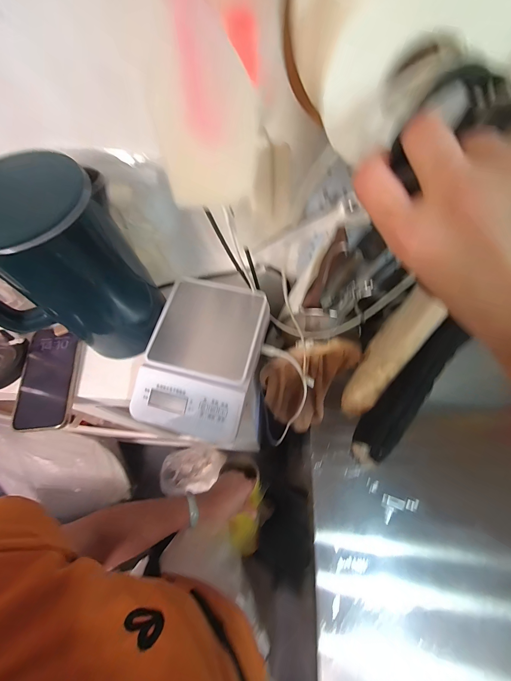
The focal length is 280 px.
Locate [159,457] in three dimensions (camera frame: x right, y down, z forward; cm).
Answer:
(-47.5, 58.3, 141.2)

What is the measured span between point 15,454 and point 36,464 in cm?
9.0

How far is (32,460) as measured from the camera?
1079 millimetres

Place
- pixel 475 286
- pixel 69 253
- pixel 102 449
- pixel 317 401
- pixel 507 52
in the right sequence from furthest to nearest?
pixel 102 449 → pixel 317 401 → pixel 69 253 → pixel 507 52 → pixel 475 286

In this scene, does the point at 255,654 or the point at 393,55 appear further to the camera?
the point at 255,654

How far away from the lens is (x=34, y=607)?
17.6 centimetres

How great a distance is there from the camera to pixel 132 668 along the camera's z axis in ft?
0.633

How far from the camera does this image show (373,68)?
160mm

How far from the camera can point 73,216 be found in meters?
0.256

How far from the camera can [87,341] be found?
46.7 cm

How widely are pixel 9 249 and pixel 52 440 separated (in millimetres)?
1113

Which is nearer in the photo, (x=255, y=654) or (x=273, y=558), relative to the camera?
(x=255, y=654)

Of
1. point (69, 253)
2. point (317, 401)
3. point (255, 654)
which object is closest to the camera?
point (69, 253)

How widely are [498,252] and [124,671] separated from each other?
1.059 ft

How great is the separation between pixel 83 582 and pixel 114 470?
1.182m

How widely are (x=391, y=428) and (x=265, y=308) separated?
0.232m

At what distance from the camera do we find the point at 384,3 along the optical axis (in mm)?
144

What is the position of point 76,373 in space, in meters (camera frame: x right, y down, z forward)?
(-0.284, 0.052, 0.449)

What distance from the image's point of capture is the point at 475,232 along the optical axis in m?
0.110

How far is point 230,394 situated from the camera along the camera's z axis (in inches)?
15.01

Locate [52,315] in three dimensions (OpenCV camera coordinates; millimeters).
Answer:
(-286, -35, 399)

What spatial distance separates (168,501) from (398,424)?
15.33 inches
